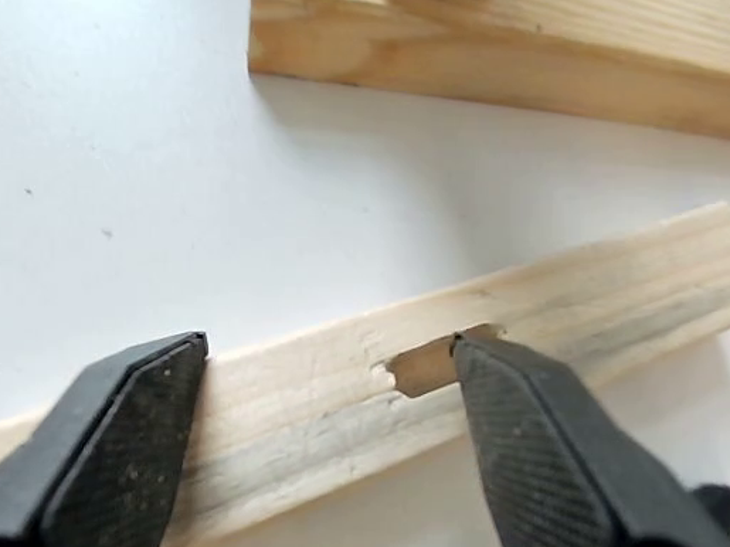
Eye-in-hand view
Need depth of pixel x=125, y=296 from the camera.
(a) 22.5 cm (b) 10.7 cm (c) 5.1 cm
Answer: b
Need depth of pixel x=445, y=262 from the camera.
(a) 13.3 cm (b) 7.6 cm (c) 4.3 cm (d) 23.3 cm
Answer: a
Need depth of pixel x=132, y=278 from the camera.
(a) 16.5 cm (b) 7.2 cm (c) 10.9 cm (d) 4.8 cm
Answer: c
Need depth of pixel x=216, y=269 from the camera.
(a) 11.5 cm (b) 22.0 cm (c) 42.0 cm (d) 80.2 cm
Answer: a
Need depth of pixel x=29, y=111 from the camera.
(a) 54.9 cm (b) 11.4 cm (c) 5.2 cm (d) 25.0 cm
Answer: b
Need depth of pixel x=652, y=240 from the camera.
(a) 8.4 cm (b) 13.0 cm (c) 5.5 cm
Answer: b
